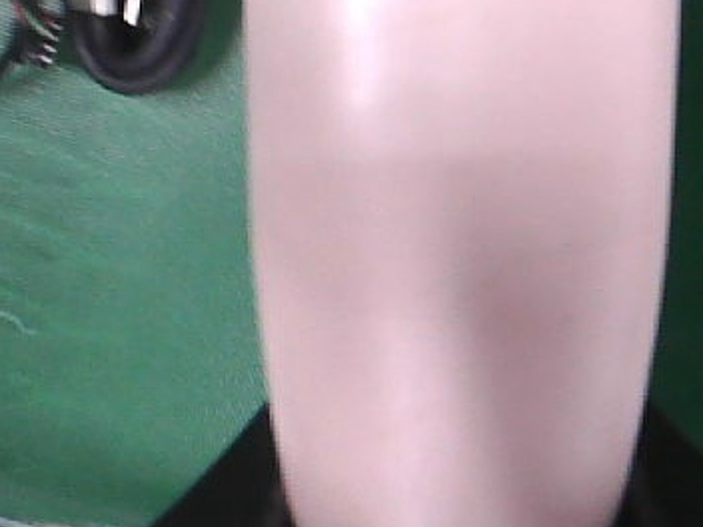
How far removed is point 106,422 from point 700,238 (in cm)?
16.0

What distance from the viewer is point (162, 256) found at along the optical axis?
25.5cm

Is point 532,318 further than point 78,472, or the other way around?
point 78,472

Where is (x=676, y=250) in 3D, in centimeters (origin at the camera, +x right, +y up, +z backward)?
(8.2, 0.3, -24.3)

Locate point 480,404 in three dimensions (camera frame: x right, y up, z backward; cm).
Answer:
(1.1, -1.2, -8.7)

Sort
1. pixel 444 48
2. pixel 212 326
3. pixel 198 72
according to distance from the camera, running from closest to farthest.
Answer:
pixel 444 48 → pixel 198 72 → pixel 212 326

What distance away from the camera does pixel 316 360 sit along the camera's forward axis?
9.3 centimetres

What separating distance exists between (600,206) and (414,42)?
0.02 meters

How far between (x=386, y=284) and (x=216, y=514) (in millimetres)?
23

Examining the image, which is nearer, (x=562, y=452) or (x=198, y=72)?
(x=562, y=452)

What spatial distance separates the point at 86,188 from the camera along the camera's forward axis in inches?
9.86

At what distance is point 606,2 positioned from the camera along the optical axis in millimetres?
81

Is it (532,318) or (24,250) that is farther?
(24,250)

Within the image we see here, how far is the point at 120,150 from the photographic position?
0.809ft

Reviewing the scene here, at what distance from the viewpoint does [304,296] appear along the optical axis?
91 millimetres

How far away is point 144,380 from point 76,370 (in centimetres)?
1.7

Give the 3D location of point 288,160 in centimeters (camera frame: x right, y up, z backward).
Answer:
(-0.5, 0.9, -8.8)

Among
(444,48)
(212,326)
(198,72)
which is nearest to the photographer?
(444,48)

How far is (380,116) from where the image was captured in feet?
0.27

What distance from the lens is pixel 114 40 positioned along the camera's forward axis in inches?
8.58

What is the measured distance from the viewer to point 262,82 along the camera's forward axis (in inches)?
3.52

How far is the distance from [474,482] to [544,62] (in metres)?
0.04
